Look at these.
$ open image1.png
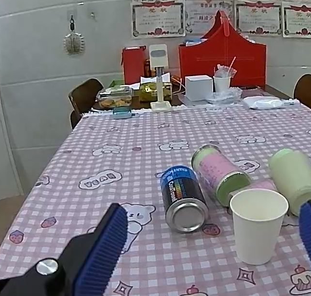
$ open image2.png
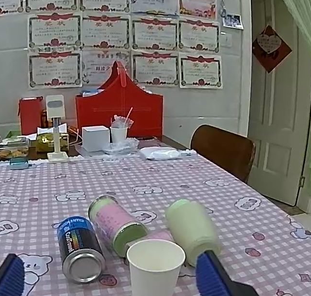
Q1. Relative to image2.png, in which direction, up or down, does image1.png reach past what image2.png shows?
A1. down

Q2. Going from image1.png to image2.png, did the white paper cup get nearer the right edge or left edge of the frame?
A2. left edge

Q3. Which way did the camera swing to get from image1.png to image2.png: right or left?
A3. right

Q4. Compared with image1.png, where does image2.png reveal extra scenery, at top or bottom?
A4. top

